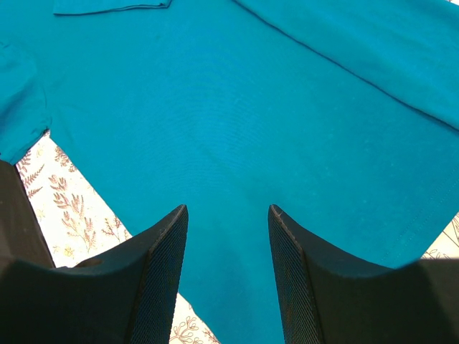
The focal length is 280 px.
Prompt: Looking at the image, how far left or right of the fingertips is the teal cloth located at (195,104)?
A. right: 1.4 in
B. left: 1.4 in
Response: B

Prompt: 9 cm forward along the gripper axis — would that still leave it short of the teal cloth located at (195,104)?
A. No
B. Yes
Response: B

